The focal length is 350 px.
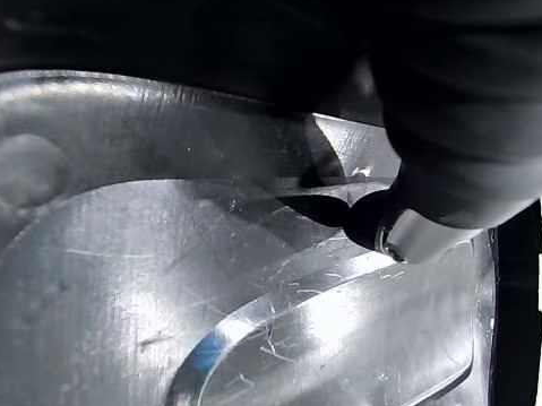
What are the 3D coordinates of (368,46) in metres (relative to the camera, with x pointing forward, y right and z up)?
(0.085, 0.021, 0.034)

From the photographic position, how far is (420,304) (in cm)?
15.2

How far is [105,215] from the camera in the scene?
0.246 feet

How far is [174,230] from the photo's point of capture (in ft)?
0.273

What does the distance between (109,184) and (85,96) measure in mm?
18

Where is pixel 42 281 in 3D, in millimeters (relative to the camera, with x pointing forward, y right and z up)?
(67, -45, -15)

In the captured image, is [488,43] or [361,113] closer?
[488,43]

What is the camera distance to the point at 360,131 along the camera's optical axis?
0.122 m

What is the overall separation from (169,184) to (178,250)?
0.051ft

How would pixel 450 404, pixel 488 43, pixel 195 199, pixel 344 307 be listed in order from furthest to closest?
pixel 450 404, pixel 344 307, pixel 195 199, pixel 488 43

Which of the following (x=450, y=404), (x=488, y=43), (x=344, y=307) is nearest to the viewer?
(x=488, y=43)

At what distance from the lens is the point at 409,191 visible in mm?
87

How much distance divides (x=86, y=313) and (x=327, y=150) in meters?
0.080

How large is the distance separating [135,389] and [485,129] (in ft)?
0.294

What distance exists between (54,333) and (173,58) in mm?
62

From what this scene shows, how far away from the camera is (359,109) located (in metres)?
0.115

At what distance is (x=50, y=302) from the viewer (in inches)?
2.68

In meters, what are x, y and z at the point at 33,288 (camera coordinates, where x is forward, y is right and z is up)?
(0.066, -0.047, -0.017)

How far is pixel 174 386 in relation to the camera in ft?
0.270

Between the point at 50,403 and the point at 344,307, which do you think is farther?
the point at 344,307

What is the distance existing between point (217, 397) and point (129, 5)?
0.296ft

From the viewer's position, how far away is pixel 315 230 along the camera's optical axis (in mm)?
110

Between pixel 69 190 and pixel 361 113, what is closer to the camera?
pixel 69 190
